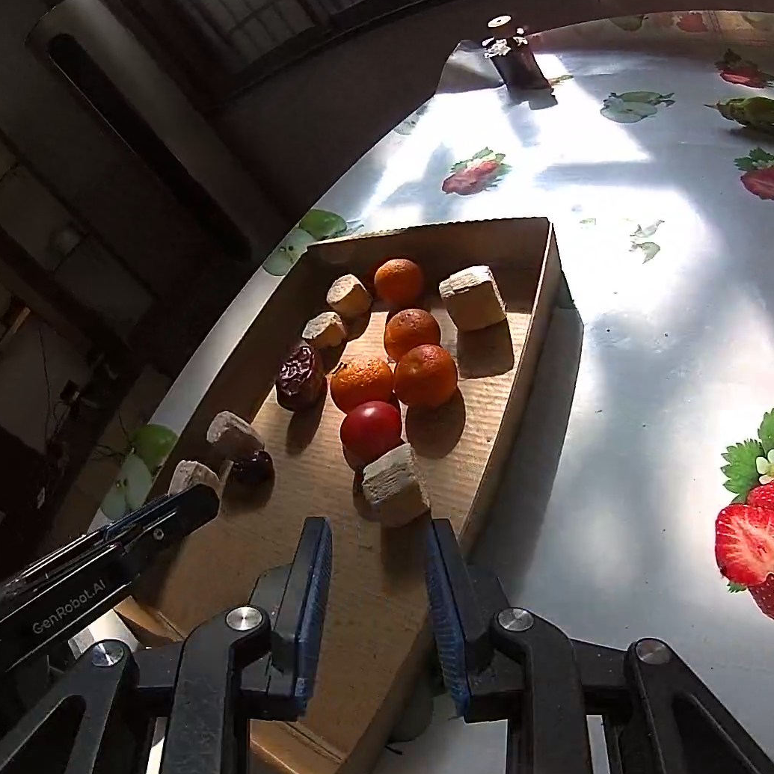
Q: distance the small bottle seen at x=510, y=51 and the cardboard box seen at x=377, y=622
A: approximately 61.9 cm
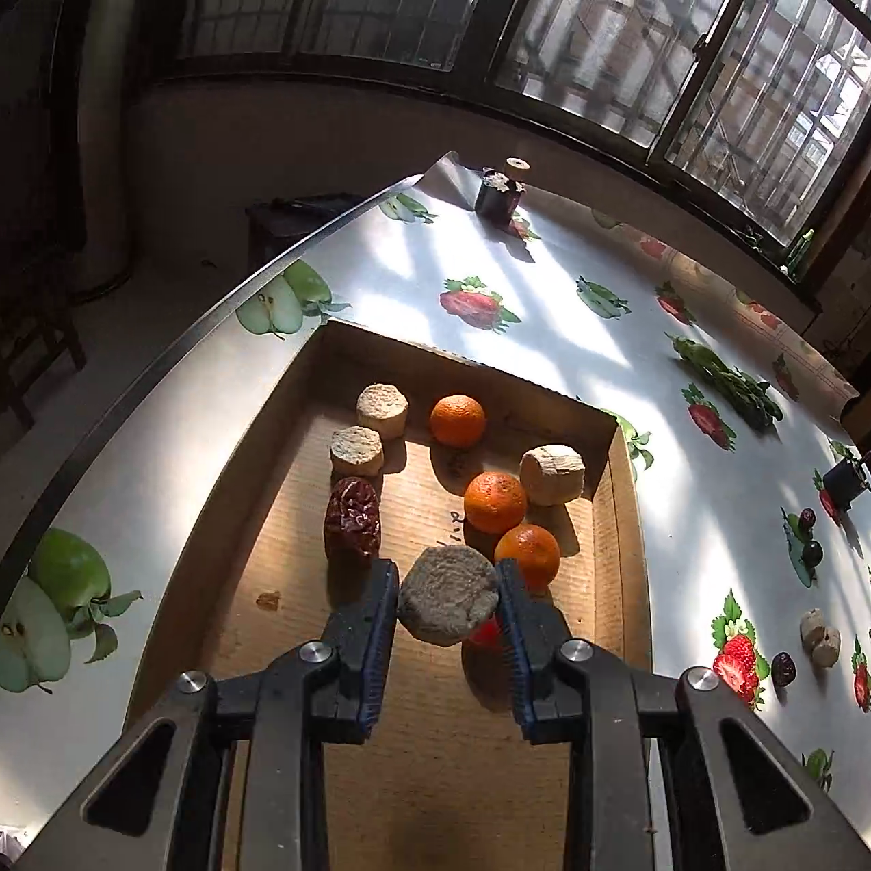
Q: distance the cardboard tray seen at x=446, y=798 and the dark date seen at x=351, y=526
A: approximately 13.1 cm
